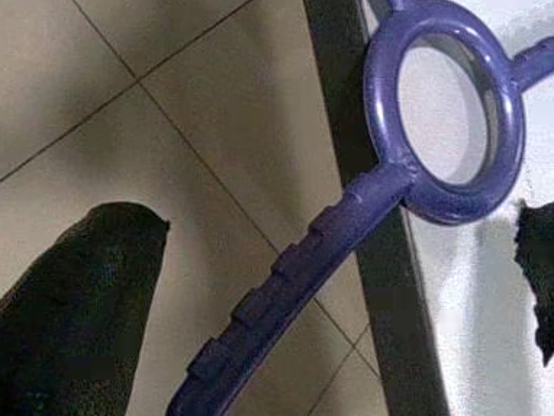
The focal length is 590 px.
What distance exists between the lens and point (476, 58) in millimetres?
136

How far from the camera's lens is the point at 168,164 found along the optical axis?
866 mm

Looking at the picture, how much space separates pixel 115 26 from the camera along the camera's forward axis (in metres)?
0.86

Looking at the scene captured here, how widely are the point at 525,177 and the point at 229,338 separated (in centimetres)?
8.5

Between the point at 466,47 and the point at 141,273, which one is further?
the point at 466,47

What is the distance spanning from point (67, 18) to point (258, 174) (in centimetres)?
36.6

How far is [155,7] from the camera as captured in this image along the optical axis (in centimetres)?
89.3

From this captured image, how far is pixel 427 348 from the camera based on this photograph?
0.438 feet

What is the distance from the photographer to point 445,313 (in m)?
0.13

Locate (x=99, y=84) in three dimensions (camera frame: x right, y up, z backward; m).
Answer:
(-0.257, 0.180, -0.846)

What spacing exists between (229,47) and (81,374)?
922mm

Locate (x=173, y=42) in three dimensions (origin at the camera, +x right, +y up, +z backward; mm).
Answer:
(-162, 259, -901)

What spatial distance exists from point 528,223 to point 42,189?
77.2 cm

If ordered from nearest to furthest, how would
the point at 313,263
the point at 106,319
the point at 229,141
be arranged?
the point at 106,319
the point at 313,263
the point at 229,141

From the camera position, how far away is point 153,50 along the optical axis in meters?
0.88

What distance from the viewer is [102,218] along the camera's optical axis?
0.09 metres

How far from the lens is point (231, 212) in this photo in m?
0.91

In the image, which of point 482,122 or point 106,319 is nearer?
point 106,319

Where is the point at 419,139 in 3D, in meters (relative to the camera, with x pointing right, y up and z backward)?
(0.032, 0.016, -0.130)

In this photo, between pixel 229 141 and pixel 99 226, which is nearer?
pixel 99 226

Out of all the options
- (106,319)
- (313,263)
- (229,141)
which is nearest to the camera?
(106,319)

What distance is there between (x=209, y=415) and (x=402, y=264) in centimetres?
5.3

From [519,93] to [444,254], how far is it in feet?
0.16
